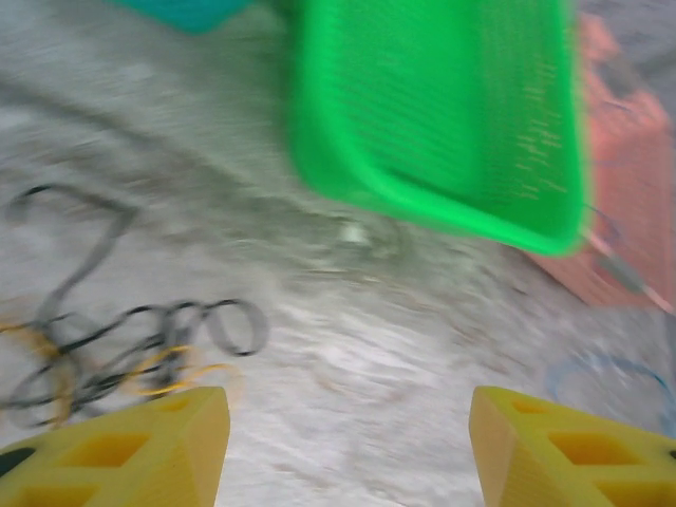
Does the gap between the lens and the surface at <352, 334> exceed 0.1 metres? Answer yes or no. Yes.
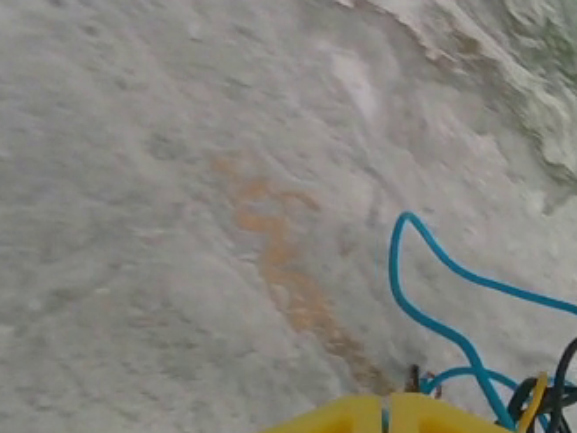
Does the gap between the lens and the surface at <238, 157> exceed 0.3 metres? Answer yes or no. No.
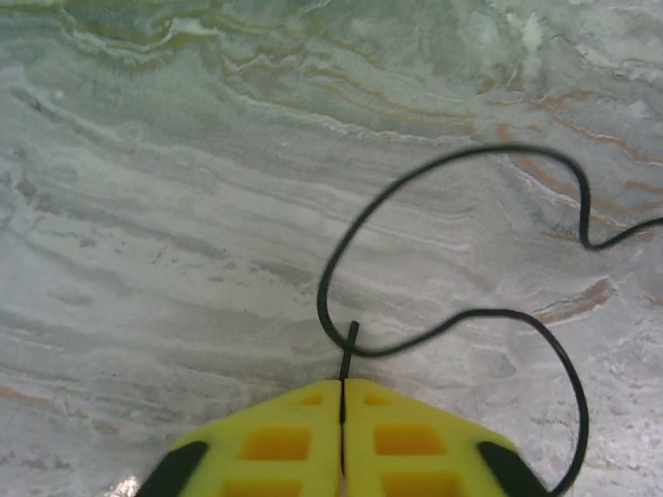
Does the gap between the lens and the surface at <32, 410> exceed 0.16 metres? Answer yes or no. No.
